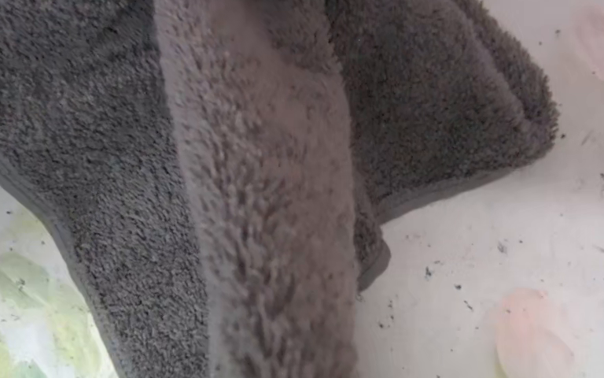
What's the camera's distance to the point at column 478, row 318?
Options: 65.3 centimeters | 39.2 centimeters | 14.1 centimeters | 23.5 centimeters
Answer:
23.5 centimeters
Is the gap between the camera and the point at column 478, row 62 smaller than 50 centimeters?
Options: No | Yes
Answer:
Yes
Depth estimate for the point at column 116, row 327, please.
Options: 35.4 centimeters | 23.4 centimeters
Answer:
23.4 centimeters
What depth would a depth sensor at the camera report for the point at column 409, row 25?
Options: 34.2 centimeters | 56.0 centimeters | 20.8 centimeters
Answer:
20.8 centimeters
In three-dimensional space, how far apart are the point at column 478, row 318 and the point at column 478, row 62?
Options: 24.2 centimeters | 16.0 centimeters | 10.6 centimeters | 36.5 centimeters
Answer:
10.6 centimeters
